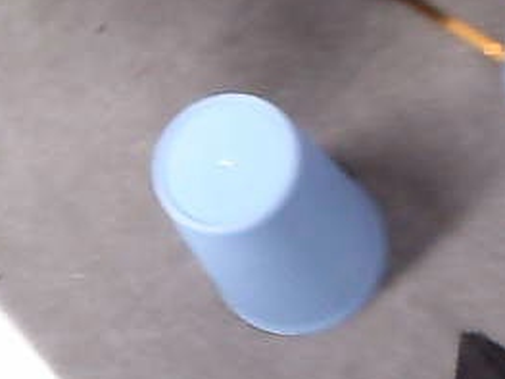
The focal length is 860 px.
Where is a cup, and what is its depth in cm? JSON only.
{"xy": [287, 235], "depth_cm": 32.0}
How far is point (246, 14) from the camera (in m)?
0.470
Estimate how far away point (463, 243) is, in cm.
38.0
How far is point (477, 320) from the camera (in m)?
0.366
